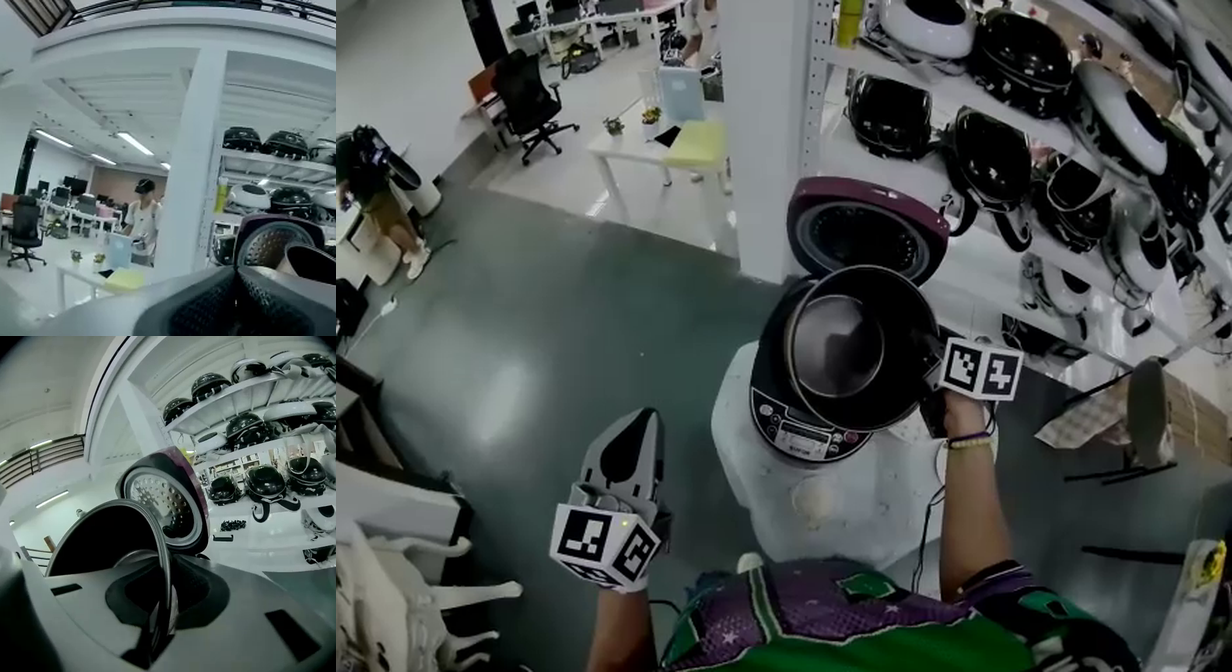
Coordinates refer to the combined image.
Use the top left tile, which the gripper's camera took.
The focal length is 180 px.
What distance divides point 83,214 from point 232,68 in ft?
17.110

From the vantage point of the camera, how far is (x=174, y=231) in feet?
3.261

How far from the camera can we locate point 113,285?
1.294 metres

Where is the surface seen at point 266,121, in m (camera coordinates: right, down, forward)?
(1.481, -0.767, 2.444)

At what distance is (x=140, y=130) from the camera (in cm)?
420.5

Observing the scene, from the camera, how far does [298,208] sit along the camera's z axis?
0.879 m

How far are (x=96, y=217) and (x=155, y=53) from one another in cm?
454.2

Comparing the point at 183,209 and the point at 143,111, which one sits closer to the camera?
the point at 183,209

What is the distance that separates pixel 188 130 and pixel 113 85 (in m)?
2.061

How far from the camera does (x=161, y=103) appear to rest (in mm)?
2826

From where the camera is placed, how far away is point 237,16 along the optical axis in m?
1.159

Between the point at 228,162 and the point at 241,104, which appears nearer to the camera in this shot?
the point at 228,162

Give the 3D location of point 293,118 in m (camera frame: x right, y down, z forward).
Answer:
(1.766, -0.770, 2.118)

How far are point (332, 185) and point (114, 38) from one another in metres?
2.637

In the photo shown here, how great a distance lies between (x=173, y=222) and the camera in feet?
3.304

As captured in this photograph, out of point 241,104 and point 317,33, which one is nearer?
point 317,33

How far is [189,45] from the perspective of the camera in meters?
1.318
